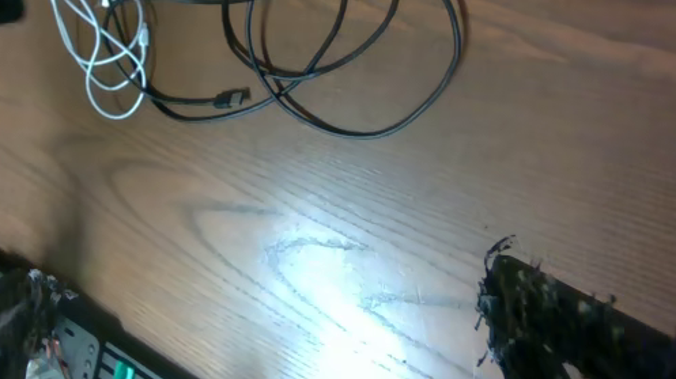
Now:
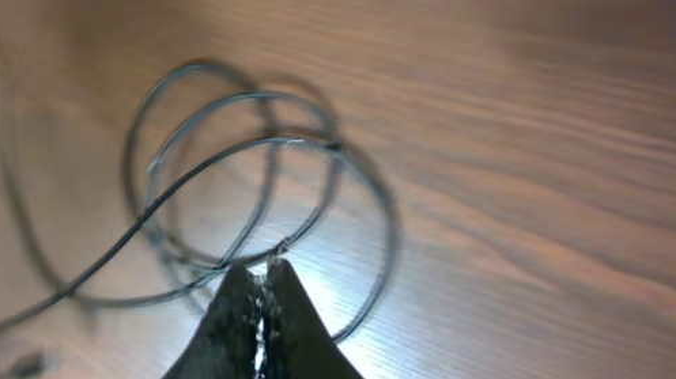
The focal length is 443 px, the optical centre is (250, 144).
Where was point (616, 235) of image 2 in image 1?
[614, 14]
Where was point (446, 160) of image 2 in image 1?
out of view
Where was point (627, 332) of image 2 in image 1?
[616, 84]
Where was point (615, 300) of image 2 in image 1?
[609, 63]
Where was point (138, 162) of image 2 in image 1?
[233, 5]
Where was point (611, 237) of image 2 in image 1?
[610, 16]
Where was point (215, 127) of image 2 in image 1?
out of view
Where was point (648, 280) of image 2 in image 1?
[635, 44]
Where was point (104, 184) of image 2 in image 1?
[204, 26]
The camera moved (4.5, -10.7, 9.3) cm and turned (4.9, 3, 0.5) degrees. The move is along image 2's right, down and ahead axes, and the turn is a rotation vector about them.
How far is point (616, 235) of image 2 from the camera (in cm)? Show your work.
Same point in image 1: (614, 14)
Lens distortion: small
Corrected for the turn = (614, 14) rotated by (-4.9, -3, -0.5) degrees = (569, 56)
Shift in y = 56 - 235 = -179 px
Pixels from centre = 56 - 144 = -88 px
Depth = (focal length * move down - pixels from centre * move ahead) / shift = (443 * (-10.7) - (-88) * 9.3) / (-179) = (-4740.1 - (-818.4)) / (-179) = -3921.7 / (-179) = 21.9 cm
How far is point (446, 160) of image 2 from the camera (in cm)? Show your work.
Same point in image 1: out of view, so can't triangulate
Estimated depth: about 24.5 cm
